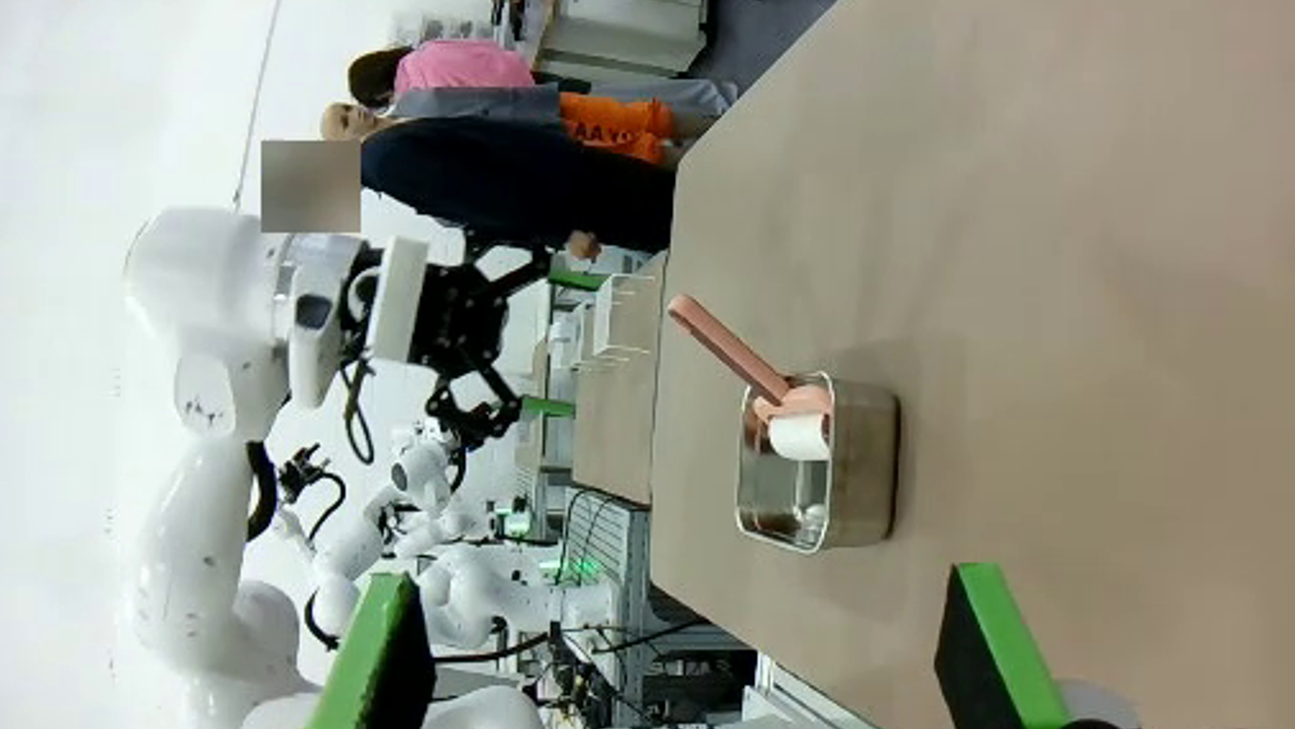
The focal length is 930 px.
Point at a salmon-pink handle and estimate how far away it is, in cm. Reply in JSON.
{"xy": [684, 310], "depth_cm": 68.1}
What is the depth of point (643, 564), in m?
2.144
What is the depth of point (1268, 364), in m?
0.333
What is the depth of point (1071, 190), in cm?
47.1
